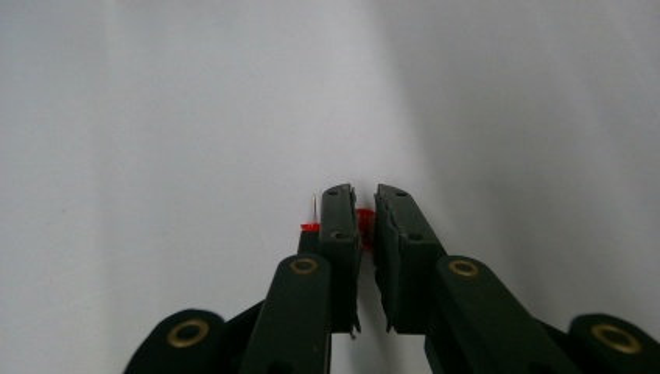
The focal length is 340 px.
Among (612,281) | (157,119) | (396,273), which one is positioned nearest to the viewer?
(396,273)

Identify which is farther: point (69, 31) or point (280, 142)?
point (69, 31)

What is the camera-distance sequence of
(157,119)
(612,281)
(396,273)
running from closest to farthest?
(396,273), (612,281), (157,119)

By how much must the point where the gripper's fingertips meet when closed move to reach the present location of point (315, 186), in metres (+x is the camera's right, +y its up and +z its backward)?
(-0.014, 0.007, -0.006)

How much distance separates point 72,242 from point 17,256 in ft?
0.07

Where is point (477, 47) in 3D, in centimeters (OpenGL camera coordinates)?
(5.6, 5.3, -12.8)

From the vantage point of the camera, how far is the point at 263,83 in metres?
0.13

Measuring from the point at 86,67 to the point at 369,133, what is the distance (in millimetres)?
122

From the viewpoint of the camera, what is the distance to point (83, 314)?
113mm

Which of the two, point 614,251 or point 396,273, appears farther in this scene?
point 614,251

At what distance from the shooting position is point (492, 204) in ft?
0.36

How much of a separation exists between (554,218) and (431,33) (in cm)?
8.1

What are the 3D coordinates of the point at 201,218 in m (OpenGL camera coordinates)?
(-0.045, -0.011, -0.119)

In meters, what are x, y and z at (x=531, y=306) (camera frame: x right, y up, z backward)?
(0.061, -0.036, -0.102)

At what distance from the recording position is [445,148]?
4.64 inches

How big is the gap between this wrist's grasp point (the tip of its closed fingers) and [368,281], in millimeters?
30

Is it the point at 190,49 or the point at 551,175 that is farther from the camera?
the point at 190,49

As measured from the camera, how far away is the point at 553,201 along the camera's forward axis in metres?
0.11

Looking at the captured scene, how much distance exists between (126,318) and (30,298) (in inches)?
1.45

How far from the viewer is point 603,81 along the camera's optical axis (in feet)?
0.39

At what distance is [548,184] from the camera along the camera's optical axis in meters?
0.11

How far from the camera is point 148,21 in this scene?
145 millimetres

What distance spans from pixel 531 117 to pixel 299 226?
0.09 m

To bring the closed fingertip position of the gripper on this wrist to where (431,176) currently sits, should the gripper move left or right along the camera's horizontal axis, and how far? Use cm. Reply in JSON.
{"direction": "right", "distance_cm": 2.6}

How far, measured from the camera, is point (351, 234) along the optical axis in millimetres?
74

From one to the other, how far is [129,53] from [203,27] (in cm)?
3.3

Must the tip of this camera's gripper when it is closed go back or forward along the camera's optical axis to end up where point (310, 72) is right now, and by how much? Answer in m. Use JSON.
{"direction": "forward", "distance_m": 0.019}
